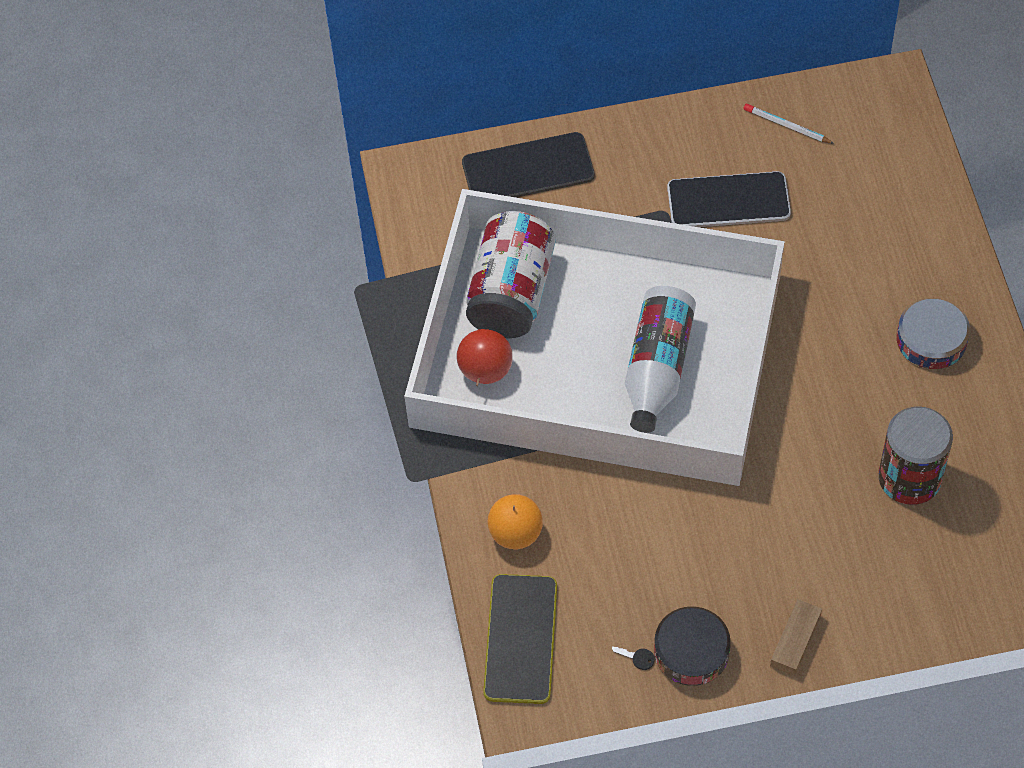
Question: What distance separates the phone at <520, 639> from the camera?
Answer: 2.68 m

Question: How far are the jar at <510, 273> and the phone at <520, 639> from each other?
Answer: 0.45 m

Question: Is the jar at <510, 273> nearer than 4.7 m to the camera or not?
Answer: Yes

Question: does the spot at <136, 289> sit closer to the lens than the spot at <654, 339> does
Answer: No

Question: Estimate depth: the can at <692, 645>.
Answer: 2.65 m

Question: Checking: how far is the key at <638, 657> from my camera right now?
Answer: 2.67 m

